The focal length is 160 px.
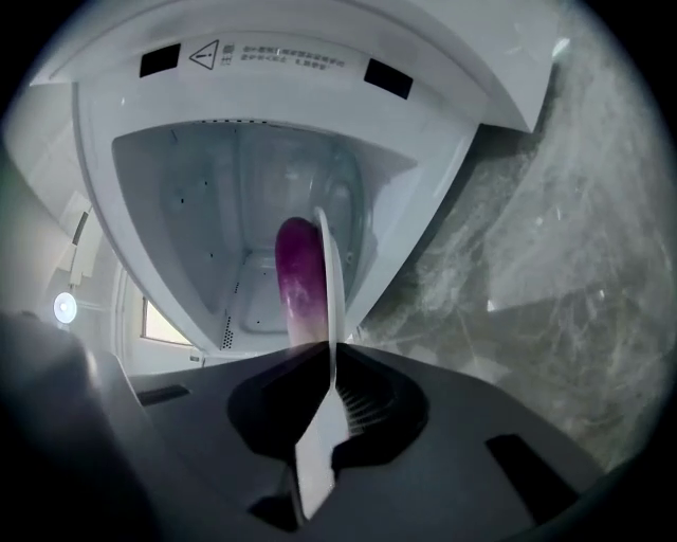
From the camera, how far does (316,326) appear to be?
0.11 metres

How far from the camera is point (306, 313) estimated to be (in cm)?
11.1

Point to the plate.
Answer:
(334,286)

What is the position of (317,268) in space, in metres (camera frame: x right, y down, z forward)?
(-0.014, 0.000, 0.113)

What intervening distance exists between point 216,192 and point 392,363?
342 mm

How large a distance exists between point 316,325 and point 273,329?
0.17 metres

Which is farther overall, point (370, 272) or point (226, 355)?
point (226, 355)

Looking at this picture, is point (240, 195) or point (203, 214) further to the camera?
point (240, 195)

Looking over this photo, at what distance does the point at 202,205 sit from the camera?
0.638 ft

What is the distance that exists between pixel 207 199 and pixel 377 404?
1.074ft

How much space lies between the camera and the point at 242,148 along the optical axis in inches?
9.30

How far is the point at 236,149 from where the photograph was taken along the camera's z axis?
0.23 meters

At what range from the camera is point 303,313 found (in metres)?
0.11

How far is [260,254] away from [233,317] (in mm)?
182

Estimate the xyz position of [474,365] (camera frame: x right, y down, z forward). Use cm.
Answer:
(7.7, 5.5, 6.5)

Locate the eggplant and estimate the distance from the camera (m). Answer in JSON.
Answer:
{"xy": [298, 278], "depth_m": 0.111}

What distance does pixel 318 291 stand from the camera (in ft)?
0.36

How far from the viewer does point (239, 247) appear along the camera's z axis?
0.35 m

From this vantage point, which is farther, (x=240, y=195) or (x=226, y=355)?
(x=240, y=195)
